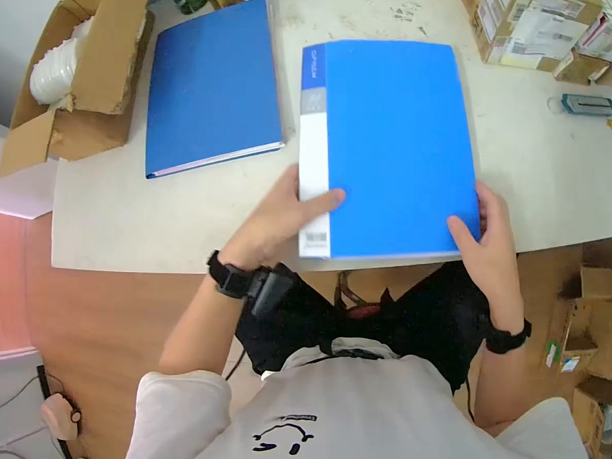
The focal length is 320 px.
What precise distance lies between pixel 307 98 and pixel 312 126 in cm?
4.4

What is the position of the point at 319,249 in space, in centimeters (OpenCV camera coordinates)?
(1.6, 2.3, 36.9)

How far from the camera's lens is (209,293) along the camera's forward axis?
0.348 metres

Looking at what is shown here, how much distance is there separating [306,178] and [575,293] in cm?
109.7

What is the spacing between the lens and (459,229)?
0.354m

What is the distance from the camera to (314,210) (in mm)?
372

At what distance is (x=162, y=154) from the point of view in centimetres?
45.7

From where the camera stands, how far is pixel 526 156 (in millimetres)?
379

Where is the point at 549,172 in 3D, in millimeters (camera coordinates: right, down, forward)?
(363, -79, 366)

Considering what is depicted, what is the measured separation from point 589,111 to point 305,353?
67.6 cm

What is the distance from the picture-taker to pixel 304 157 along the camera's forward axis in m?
0.395

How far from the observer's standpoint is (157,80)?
48.2cm

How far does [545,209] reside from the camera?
0.361 m

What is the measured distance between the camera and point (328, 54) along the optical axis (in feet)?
1.354

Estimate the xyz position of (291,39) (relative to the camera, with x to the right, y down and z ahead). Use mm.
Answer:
(-31, -321, 467)

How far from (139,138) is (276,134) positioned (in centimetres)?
24.5
